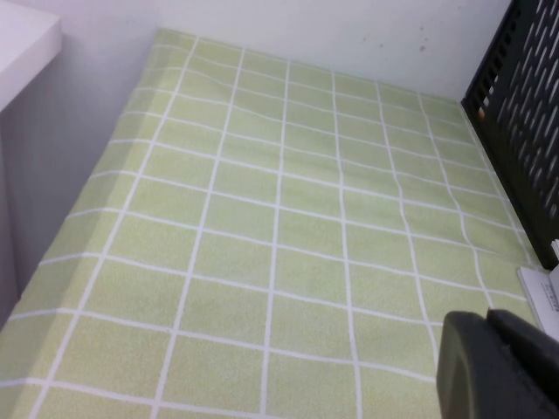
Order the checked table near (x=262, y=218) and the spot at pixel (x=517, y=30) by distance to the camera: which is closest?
checked table near (x=262, y=218)

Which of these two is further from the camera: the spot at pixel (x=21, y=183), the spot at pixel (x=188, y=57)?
spot at pixel (x=21, y=183)

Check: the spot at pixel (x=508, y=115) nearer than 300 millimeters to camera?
No

